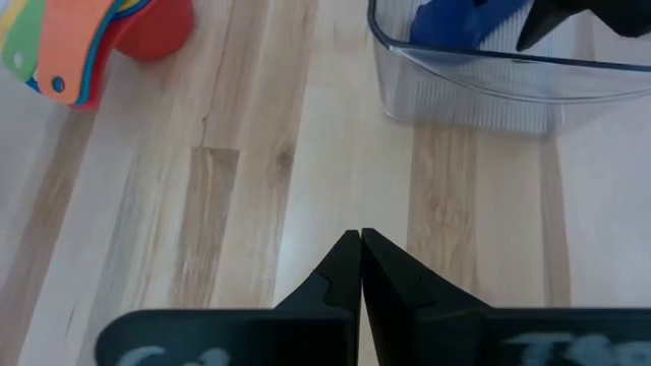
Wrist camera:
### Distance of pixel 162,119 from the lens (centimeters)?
~27.0 cm

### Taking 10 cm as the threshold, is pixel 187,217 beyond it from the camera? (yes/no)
Yes

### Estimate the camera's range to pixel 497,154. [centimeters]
~23.9 cm

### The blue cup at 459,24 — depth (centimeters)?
~25.3 cm

